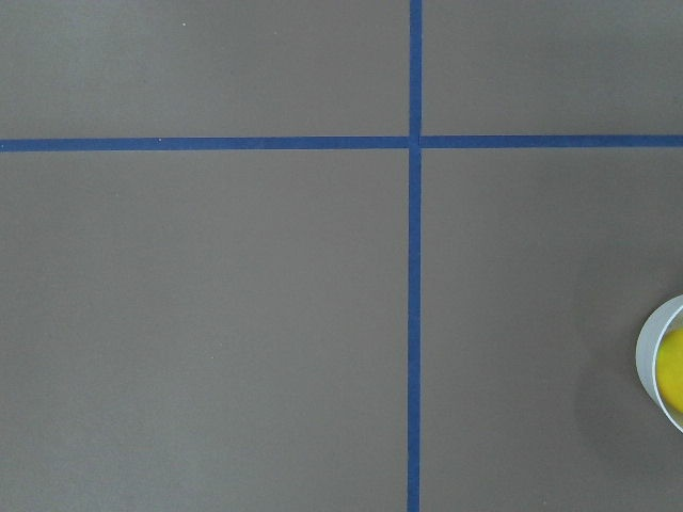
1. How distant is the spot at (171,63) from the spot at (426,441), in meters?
0.371 metres
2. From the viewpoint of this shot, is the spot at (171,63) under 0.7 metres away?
yes
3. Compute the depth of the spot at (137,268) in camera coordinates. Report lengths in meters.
0.408 metres
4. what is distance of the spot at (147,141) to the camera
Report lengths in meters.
0.405 metres
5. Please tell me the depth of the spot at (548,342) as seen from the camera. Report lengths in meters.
0.398 metres
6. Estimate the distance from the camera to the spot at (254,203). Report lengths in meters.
0.403 metres
